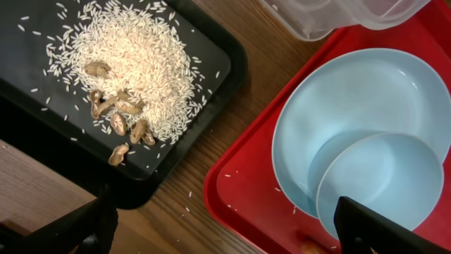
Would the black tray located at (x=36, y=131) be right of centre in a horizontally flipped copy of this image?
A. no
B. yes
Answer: B. yes
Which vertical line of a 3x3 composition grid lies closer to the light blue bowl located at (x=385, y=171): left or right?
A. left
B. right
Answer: B. right
